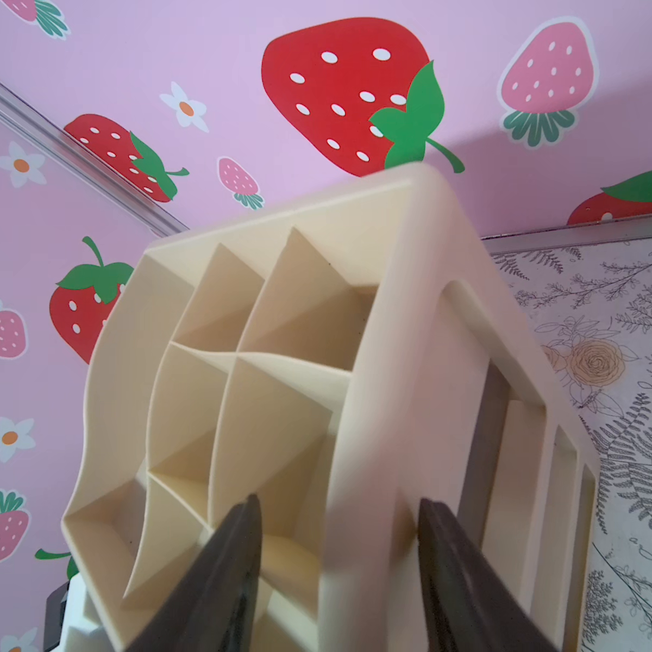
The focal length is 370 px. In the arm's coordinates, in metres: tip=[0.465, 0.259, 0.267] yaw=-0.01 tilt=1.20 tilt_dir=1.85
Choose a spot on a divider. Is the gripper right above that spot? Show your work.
Divider: pixel (305, 281)
Where the gripper would land: (553, 583)
Offset right in the picture: about -0.013 m
Offset up in the picture: about 0.083 m
Picture right, in the arm's axes = (cos(yaw), sin(yaw)) = (cos(-0.01), sin(-0.01)) = (1.000, -0.010)
Picture up, in the arm's axes = (-sin(yaw), cos(yaw)) = (0.010, 1.000)
Move = offset right * picture right + offset up * picture up = -0.013 * (1.000, -0.010) + 0.083 * (0.010, 1.000) = (-0.012, 0.083) m
Target = tip + move = (0.465, 0.259) + (-0.012, 0.083) = (0.453, 0.342) m
Length of the move = sqrt((-0.012)^2 + 0.083^2) = 0.084 m
Lined up (within 0.02 m)? 0.084 >= 0.02, so no
